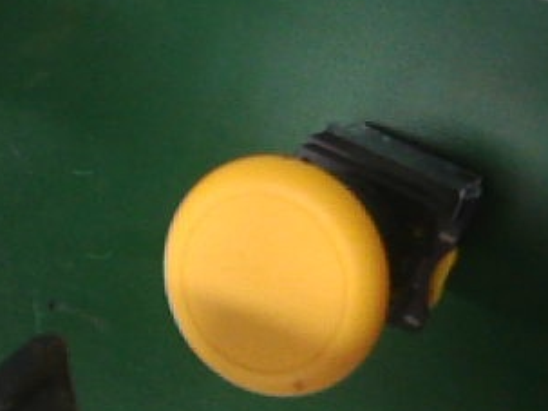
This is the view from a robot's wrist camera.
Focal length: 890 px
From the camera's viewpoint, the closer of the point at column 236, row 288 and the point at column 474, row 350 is the point at column 236, row 288.
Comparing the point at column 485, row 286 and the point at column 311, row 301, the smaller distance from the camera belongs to the point at column 311, row 301.
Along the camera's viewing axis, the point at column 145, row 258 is 24.8 centimeters out.
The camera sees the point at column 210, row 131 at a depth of 23.3 centimeters.
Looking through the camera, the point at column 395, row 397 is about 22.1 centimeters away.
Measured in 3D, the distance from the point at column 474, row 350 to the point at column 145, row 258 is 9.3 centimeters.
